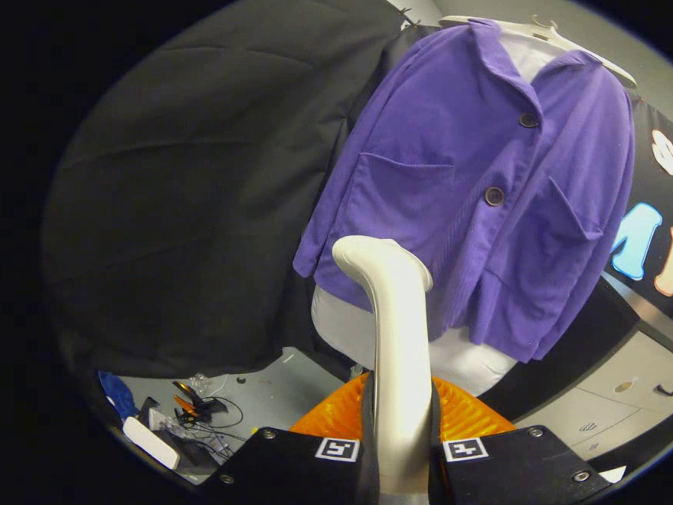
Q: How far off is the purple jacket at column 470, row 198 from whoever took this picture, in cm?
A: 21.9 centimeters
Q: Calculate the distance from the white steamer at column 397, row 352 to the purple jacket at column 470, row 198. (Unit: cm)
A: 19.2 centimeters
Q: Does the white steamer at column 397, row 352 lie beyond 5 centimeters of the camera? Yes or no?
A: yes
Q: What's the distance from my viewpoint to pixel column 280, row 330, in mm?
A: 1056 millimeters
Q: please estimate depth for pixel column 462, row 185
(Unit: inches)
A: 9.2 inches
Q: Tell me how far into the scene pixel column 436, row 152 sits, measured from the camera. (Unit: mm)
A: 250 millimeters
